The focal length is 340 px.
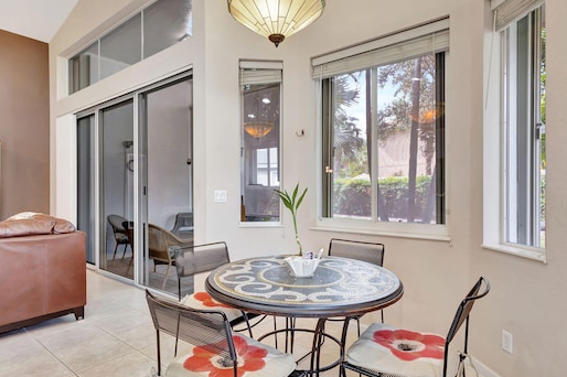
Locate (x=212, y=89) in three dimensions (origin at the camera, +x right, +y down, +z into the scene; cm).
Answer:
(-72, -99, 345)

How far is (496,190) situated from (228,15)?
291 centimetres

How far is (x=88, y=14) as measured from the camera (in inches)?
201

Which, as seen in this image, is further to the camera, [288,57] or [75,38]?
[75,38]

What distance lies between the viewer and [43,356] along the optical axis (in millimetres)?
2532

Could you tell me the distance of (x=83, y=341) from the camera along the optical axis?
281cm

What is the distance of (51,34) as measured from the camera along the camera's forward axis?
595 cm

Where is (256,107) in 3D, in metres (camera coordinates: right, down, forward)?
(-0.29, -0.86, 3.65)

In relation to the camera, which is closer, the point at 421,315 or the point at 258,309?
the point at 258,309

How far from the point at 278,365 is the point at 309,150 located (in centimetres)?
224

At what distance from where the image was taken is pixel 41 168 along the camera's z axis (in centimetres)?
594

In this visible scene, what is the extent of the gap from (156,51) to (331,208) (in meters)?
2.85

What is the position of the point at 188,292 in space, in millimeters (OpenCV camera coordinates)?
(-1078, 1178, 3835)

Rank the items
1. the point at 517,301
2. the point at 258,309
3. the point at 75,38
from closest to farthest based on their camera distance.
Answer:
the point at 258,309
the point at 517,301
the point at 75,38

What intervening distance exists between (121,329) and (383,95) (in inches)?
124

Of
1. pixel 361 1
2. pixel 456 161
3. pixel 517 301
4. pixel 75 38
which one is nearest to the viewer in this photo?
pixel 517 301

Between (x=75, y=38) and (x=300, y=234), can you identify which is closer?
(x=300, y=234)

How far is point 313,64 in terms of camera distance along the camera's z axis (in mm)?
3378

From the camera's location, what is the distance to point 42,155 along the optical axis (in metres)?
5.97

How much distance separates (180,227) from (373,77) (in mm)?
2617

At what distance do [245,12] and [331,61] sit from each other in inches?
54.8

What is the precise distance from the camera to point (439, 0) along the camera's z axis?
261 cm

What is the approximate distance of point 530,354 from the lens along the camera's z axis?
199 centimetres
